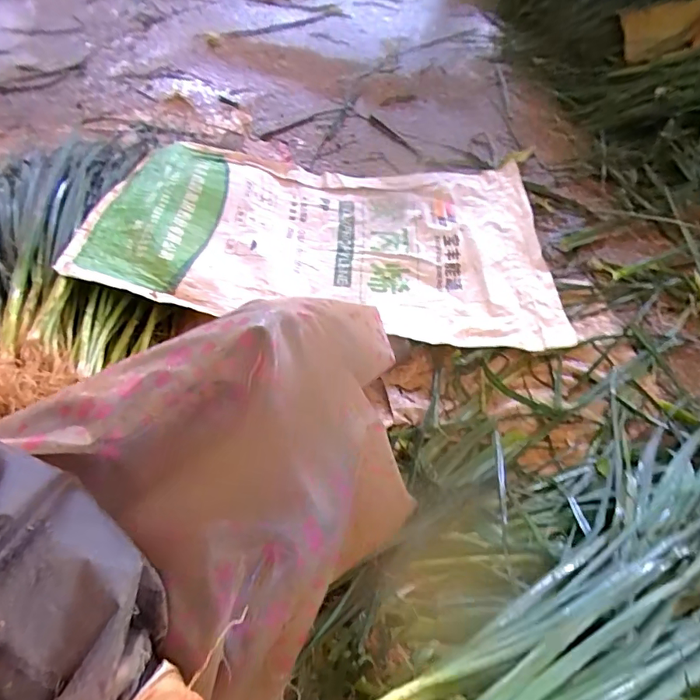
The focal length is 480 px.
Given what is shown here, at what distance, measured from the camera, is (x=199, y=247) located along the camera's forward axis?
0.91 m

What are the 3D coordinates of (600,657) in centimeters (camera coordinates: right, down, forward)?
(21.9, 27.0, 41.9)

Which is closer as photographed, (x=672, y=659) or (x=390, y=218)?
(x=672, y=659)

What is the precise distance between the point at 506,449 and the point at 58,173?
1046mm

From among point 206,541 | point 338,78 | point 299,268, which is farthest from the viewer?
point 338,78

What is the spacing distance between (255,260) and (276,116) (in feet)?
2.22

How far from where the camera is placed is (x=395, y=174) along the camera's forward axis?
1.23m

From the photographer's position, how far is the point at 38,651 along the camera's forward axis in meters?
0.28

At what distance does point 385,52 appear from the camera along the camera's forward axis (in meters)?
1.62

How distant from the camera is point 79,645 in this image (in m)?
0.29

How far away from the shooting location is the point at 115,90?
1472 mm

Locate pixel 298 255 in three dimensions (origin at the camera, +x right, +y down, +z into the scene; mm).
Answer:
(-108, -197, 995)

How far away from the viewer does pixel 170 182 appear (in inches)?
38.22

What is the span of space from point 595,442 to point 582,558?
26.9cm

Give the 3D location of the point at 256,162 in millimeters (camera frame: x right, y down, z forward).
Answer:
(-226, -454, 1156)

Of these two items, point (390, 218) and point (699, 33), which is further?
point (699, 33)

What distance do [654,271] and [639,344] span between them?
21.2cm

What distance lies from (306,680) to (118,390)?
0.39m

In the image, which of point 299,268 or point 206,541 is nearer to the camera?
point 206,541

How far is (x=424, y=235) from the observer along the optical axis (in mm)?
1035

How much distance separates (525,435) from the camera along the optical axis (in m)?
0.79

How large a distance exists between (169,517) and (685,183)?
4.617 ft

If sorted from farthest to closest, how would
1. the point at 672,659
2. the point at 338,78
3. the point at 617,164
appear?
the point at 338,78 → the point at 617,164 → the point at 672,659
